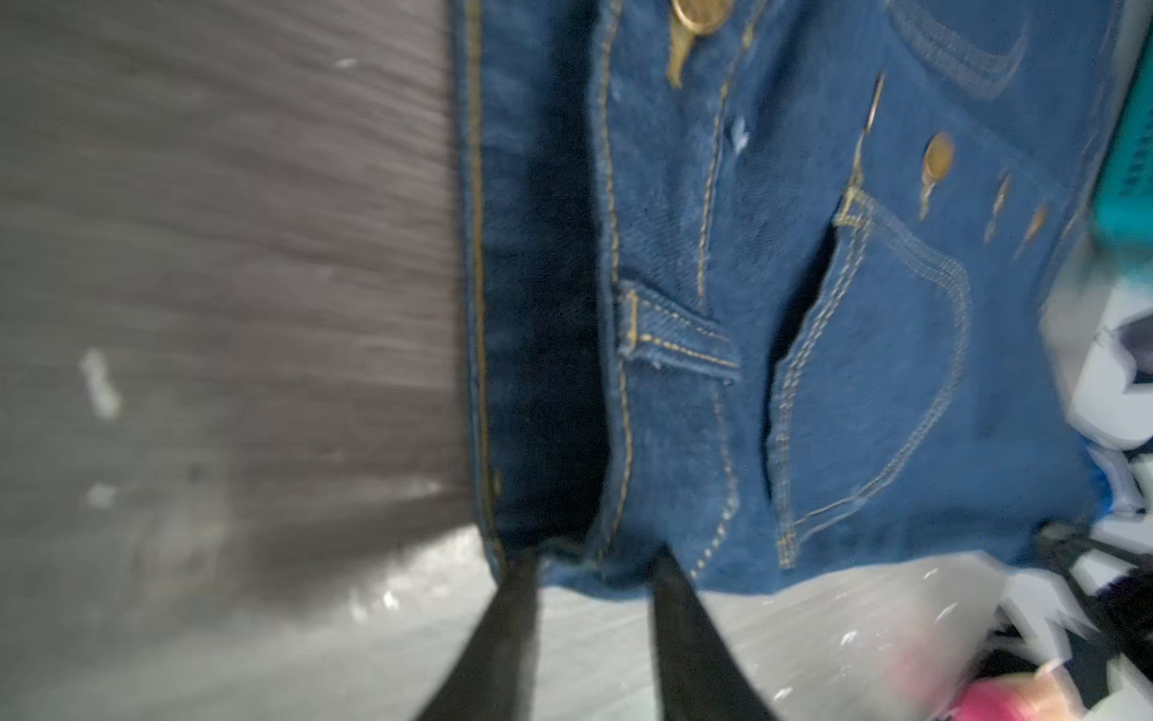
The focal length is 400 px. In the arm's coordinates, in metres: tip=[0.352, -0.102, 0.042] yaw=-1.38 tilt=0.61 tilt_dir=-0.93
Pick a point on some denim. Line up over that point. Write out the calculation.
Denim: at (762, 389)
Going straight down, the gripper lands at: (584, 577)
Offset right in the picture: about 0.075 m
Offset up in the picture: about 0.028 m
Picture right, in the arm's axes = (cos(yaw), sin(yaw)) = (cos(-1.38), sin(-1.38)) = (0.190, -0.982)
Picture up, in the arm's axes = (-sin(yaw), cos(yaw)) = (0.982, 0.190)
Move = offset right * picture right + offset up * picture up = 0.075 * (0.190, -0.982) + 0.028 * (0.982, 0.190) = (0.042, -0.068) m
New position = tip + move = (0.352, -0.102) + (0.042, -0.068) = (0.394, -0.170) m
Distance to move = sqrt(0.042^2 + (-0.068)^2) = 0.080 m
Lined up before the move (within 0.02 m)? 0.080 >= 0.02, so no
